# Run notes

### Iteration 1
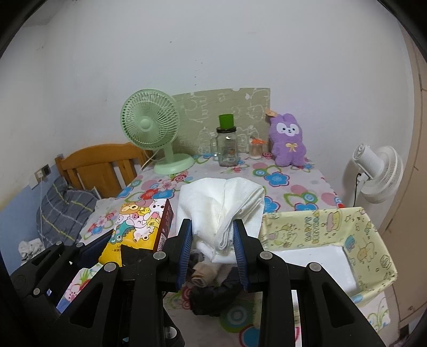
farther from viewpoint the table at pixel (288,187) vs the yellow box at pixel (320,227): the table

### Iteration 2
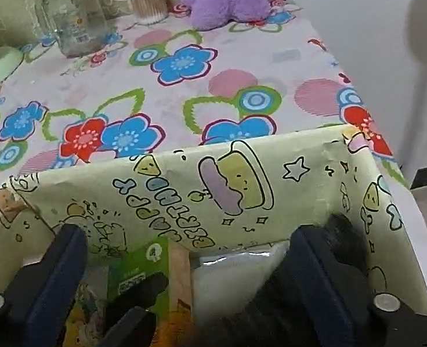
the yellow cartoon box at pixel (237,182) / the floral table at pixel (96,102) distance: 11.2 inches
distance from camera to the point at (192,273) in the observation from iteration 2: 7.9 inches
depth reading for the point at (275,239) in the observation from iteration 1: 9.6 inches
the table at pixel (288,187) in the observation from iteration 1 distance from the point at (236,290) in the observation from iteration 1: 13.5 inches
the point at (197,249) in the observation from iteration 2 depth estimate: 8.2 inches
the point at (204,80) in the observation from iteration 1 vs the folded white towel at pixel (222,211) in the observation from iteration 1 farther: the point at (204,80) in the observation from iteration 1
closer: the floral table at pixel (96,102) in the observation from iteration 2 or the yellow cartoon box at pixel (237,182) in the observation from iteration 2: the yellow cartoon box
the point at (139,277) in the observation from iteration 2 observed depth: 7.2 inches
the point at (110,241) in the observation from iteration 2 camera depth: 8.1 inches
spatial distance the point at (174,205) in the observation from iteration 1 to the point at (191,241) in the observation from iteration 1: 13.2 inches
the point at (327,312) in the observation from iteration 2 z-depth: 3.2 inches
